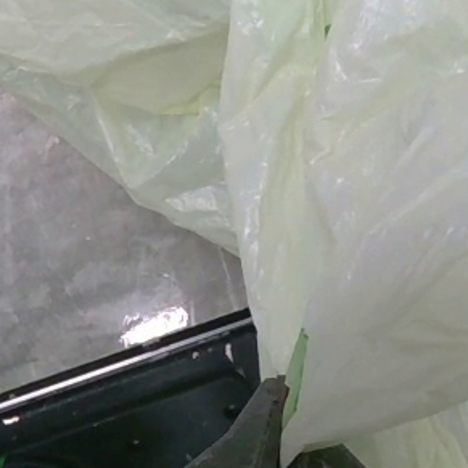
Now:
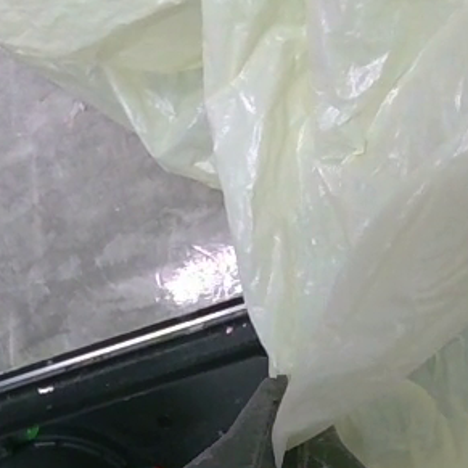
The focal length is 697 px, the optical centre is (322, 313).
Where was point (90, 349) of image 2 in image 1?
[57, 379]
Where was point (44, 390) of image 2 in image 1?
[9, 420]
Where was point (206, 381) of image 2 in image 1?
[174, 406]
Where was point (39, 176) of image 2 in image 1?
[12, 205]
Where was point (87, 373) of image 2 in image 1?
[54, 402]
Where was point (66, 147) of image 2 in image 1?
[40, 178]
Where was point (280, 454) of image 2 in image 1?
on the gripper
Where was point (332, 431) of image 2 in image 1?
moved
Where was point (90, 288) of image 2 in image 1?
[59, 316]
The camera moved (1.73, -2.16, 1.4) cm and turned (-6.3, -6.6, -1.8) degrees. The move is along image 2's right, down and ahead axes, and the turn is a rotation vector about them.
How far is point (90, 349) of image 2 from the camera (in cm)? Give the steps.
Match in image 1: (57, 379)
Lens distortion: small
Corrected for the turn = (57, 379) rotated by (6.3, 6.6, 1.8) degrees = (146, 294)
Disparity in x = 146 − 90 = 56 px
Pixels from centre = 146 − 322 = -176 px
Depth = (focal length × move right − pixels from centre × move ahead) ÷ disparity = (697 × 1.73 − (-176) × 1.4) ÷ 56 = (1205.81 − (-246.4)) ÷ 56 = 1452.21 ÷ 56 = 25.9 cm
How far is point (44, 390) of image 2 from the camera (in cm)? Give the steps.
Match in image 1: (9, 420)
Lens distortion: small
Corrected for the turn = (9, 420) rotated by (6.3, 6.6, 1.8) degrees = (102, 331)
Disparity in y = 331 − 390 = -59 px
Pixels from centre = 331 − 313 = 18 px
Depth = (focal length × move down − pixels from centre × move ahead) ÷ disparity = (697 × (-2.16) − 18 × 1.4) ÷ (-59) = (-1505.52 − 25.2) ÷ (-59) = -1530.72 ÷ (-59) = 25.9 cm
